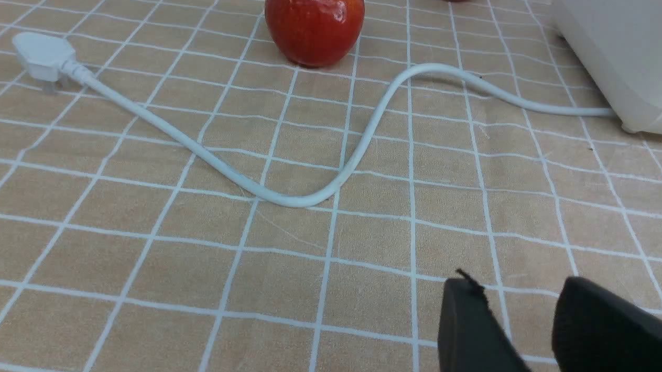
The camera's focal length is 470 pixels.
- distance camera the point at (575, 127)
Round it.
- 39 cm.
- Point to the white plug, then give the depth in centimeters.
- (40, 54), 30 cm
